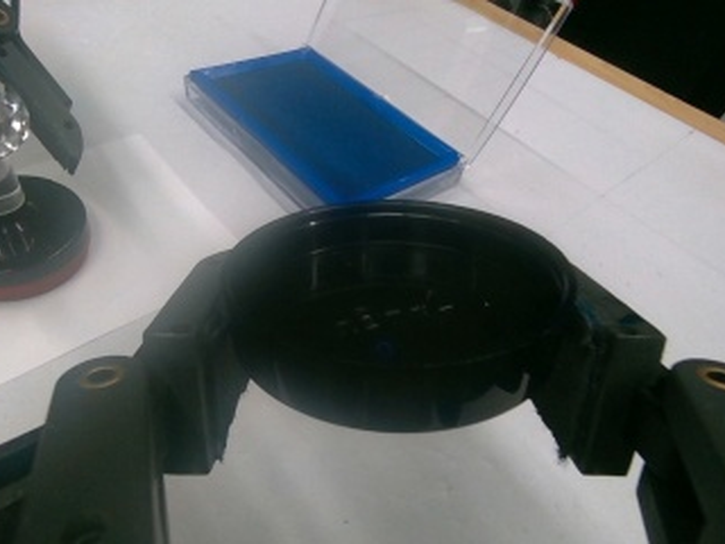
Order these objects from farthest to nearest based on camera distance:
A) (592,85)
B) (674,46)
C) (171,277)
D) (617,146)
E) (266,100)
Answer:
(674,46), (592,85), (617,146), (266,100), (171,277)

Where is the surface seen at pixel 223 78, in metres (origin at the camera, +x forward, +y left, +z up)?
(0.267, 0.077, 0.107)

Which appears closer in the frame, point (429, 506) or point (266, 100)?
point (429, 506)

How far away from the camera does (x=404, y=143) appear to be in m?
0.256

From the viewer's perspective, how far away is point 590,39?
1642mm

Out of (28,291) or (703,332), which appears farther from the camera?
(703,332)

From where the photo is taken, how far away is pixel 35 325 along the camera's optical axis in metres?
0.164

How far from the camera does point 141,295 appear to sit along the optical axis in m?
0.180

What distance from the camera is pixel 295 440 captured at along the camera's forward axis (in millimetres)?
155

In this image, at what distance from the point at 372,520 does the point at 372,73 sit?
24.2cm

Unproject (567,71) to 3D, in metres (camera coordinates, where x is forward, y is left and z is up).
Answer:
(0.400, -0.164, 0.161)

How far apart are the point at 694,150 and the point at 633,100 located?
6.4 cm

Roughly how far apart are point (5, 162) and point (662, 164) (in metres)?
0.354

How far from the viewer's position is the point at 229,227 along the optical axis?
0.695 ft

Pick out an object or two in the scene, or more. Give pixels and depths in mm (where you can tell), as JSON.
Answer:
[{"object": "red underside", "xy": [5, 291], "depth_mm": 163}, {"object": "round black cap", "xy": [402, 307]}]

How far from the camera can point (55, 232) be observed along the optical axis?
0.167m

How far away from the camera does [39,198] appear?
17.0 centimetres

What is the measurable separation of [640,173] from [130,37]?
1.095ft
